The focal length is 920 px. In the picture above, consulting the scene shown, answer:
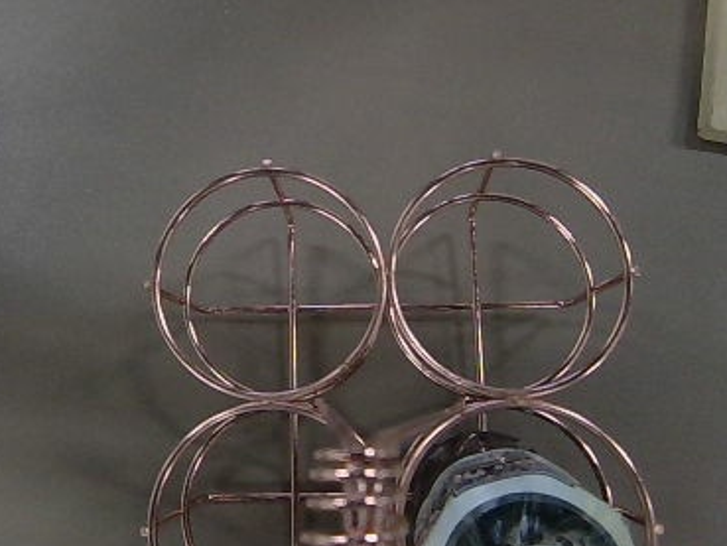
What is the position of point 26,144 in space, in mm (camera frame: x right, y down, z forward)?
(-181, -69, 476)

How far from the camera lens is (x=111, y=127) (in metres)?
0.478

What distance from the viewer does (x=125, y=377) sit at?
1.487ft

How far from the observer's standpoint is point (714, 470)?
449 mm

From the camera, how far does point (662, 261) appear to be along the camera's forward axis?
0.468 m

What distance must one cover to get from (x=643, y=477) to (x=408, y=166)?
0.185 metres

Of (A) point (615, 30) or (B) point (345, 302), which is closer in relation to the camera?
(B) point (345, 302)

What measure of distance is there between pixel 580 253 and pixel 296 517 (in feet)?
0.618

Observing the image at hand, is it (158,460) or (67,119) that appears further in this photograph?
(67,119)

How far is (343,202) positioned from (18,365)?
0.184m

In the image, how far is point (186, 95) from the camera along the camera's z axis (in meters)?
0.482

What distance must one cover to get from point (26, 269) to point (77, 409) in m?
0.078

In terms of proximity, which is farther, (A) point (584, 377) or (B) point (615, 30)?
(B) point (615, 30)

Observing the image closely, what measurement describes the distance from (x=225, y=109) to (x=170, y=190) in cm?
5.3

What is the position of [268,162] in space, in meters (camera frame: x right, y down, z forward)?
(-0.049, -0.058, 0.475)

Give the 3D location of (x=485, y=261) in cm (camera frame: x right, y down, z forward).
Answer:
(6.0, -0.6, 46.7)

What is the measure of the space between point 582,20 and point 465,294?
0.161 metres

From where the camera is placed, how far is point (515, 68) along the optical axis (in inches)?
19.16

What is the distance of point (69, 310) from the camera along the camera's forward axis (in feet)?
1.506

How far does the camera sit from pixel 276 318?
460mm

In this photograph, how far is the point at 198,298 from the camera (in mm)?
461
